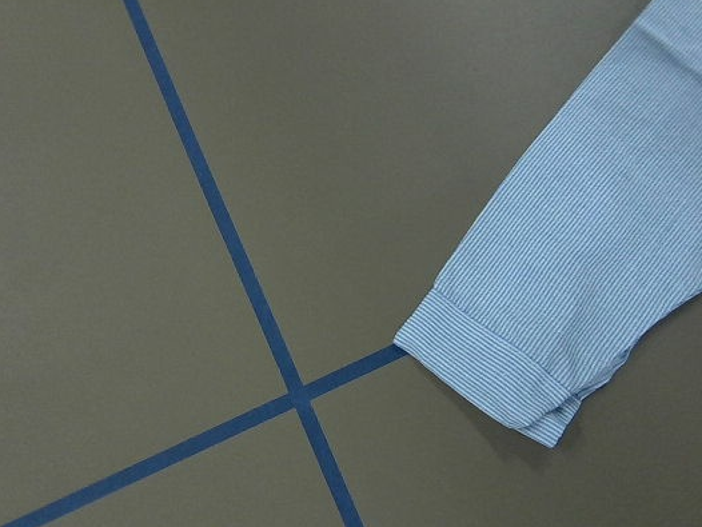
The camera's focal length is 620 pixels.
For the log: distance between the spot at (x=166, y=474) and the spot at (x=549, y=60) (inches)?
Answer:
Roughly 14.9 inches in a straight line.
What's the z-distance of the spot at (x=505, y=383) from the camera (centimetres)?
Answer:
Close to 37.5 centimetres.
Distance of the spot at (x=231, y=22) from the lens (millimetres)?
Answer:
Roughly 454 millimetres.
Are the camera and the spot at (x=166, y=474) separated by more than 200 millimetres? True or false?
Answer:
true
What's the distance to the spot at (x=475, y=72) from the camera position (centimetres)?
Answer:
About 43.9 centimetres.
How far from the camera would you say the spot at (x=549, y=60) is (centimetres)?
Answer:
43.9 centimetres from the camera.
